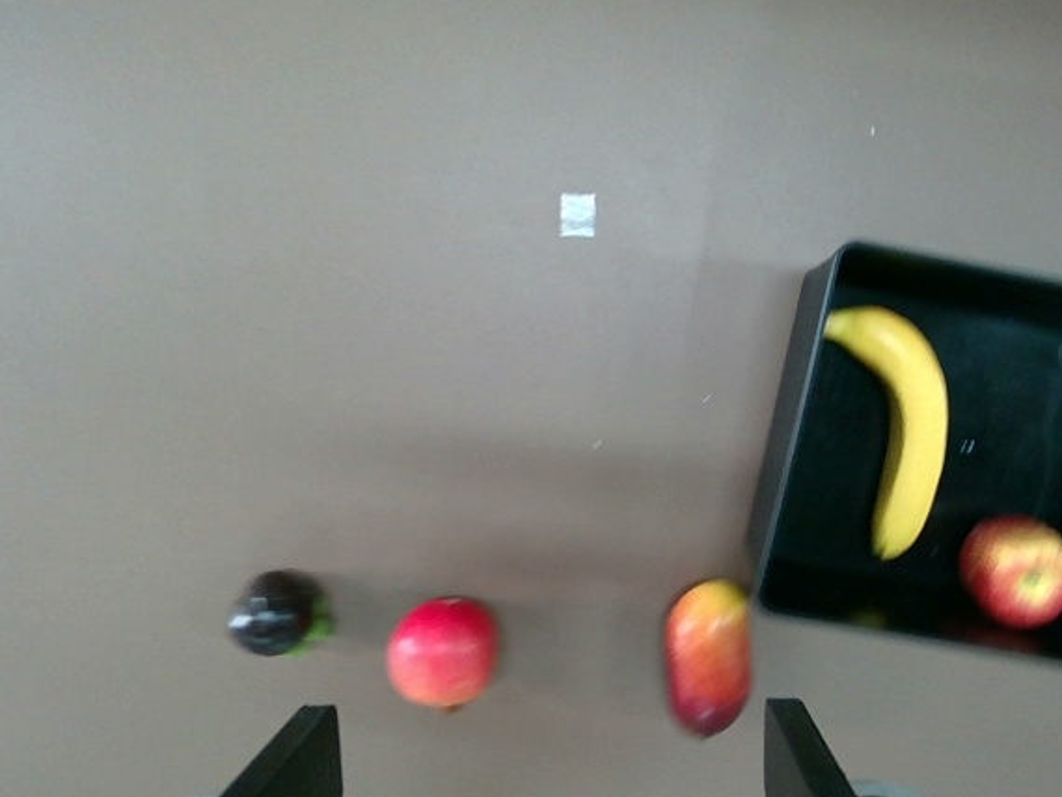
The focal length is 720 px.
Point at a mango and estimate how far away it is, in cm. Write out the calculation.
Pixel: (708, 654)
Edge pixels: (705, 582), (711, 736)
Size in the image = sqrt((711 - 705)**2 + (736 - 582)**2) = 154 px
Physical size ~ 11.4 cm
Depth = focal length * physical size / size in the image = 720 * 11.4 / 154 = 53.3 cm
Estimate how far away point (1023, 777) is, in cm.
60.1
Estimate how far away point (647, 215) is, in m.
0.518
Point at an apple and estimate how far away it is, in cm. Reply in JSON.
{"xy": [1020, 570], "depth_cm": 50.2}
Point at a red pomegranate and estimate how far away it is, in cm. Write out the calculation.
Pixel: (442, 650)
Edge pixels: (386, 654), (498, 654)
Size in the image = 498 - 386 = 112 px
Physical size ~ 8.1 cm
Depth = focal length * physical size / size in the image = 720 * 8.1 / 112 = 52.1 cm
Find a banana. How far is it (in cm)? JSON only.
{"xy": [908, 425], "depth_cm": 51.3}
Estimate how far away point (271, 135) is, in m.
0.510
